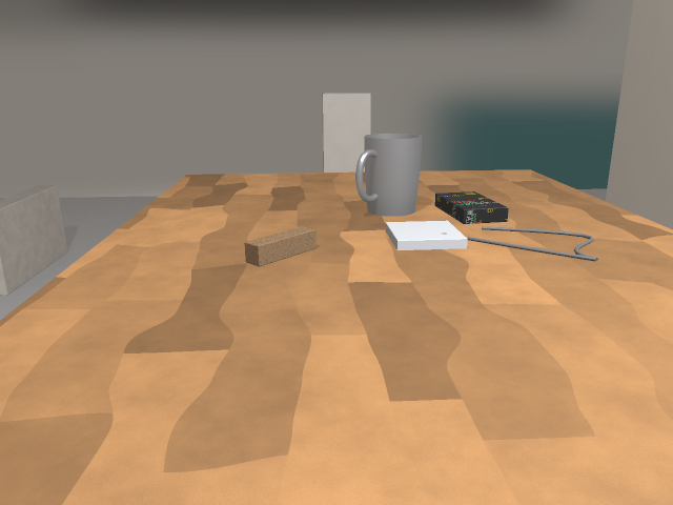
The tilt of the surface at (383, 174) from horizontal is 87°.
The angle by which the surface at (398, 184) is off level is 86°.
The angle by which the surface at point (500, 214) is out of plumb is 1°.
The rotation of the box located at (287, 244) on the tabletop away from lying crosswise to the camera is 48°.
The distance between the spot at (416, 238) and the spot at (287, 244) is 15.1 cm.
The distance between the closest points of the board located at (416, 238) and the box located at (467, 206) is 3.7 cm.
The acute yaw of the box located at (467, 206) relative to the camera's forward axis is 10°.
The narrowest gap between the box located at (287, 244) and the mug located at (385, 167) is 14.0 cm.
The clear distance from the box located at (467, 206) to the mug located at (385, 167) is 3.6 cm.
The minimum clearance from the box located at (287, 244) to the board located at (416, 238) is 9.3 cm.
